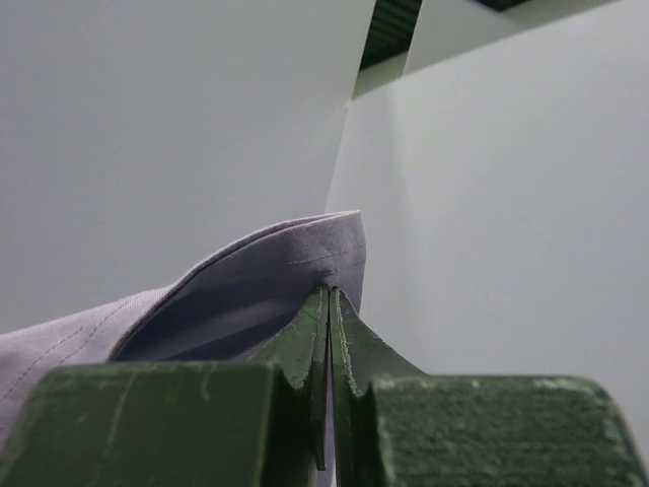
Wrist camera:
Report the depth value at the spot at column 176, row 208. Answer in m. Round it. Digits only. 0.71
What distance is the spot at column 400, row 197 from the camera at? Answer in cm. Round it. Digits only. 58
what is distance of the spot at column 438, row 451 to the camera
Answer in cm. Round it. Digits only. 3
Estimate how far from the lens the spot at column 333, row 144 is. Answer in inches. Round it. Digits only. 31
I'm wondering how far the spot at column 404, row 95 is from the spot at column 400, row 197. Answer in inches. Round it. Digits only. 7
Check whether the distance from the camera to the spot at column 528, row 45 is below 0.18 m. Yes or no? no
